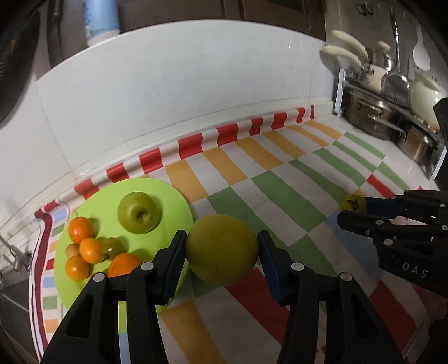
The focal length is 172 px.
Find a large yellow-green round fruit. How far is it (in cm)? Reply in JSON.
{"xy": [221, 249], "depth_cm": 9.0}
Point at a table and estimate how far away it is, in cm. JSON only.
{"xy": [280, 179], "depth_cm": 24.2}
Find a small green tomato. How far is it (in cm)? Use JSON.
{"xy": [114, 246], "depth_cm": 15.5}
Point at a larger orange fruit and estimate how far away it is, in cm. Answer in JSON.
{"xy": [124, 264], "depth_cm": 12.5}
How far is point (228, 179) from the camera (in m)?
0.252
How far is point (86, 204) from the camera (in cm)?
21.4
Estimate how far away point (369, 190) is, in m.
0.204
